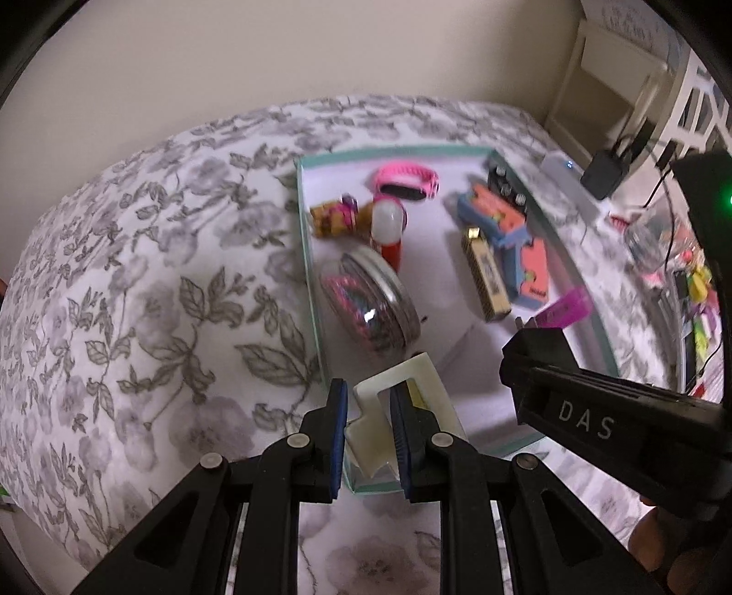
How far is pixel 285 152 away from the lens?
1.029 feet

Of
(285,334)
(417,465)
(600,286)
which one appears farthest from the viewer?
(600,286)

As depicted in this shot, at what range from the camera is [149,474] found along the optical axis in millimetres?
147

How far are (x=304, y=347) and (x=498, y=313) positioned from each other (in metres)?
0.147

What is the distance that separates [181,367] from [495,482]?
23.1 cm

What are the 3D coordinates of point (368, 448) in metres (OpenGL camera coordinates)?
(0.001, -0.066, -0.111)

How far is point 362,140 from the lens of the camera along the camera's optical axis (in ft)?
1.064

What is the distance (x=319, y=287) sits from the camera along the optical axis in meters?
0.222

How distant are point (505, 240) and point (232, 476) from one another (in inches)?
9.45

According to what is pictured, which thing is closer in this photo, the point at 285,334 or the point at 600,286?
the point at 285,334

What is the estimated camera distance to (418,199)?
0.263 m

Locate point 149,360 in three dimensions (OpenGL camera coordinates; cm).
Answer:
(-19.4, -5.2, -19.4)

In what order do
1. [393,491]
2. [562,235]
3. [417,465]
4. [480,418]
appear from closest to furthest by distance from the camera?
[417,465], [393,491], [480,418], [562,235]

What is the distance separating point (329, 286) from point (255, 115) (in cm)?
40.0

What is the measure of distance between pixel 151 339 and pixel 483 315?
11.50 inches

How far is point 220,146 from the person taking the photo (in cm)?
33.6

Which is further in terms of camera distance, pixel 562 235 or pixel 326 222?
pixel 562 235

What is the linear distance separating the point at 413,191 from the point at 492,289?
0.122 m

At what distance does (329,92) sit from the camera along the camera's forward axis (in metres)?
0.395

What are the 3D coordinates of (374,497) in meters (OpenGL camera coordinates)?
(0.005, -0.133, -0.154)

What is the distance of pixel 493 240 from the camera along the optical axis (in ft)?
0.713

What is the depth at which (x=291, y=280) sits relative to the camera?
230mm

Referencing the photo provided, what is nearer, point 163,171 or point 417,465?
point 417,465
